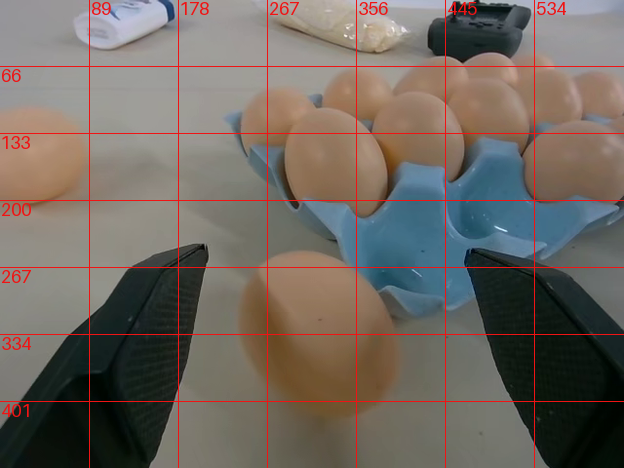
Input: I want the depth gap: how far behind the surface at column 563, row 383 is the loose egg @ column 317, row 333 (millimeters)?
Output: The additional distance from the camera to the loose egg @ column 317, row 333, beyond the surface at column 563, row 383, is 31 mm.
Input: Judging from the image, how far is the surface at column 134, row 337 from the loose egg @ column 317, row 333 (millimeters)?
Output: The actual distance between the surface at column 134, row 337 and the loose egg @ column 317, row 333 is close to 46 mm.
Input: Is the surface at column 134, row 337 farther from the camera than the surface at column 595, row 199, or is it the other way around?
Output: As for the surface at column 134, row 337 and the surface at column 595, row 199, the farther away is the surface at column 595, row 199.
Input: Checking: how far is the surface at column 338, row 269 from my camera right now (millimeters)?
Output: Measured from the camera, the surface at column 338, row 269 is 109 mm away.
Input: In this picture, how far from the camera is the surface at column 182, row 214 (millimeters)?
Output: In camera coordinates, the surface at column 182, row 214 has a depth of 184 mm.
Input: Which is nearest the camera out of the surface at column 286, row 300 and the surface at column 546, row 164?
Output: Of the surface at column 546, row 164 and the surface at column 286, row 300, the one nearer the lens is the surface at column 286, row 300.
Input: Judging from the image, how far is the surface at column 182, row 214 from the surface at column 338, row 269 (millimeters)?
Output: The vector from the surface at column 182, row 214 to the surface at column 338, row 269 has a length of 104 mm.
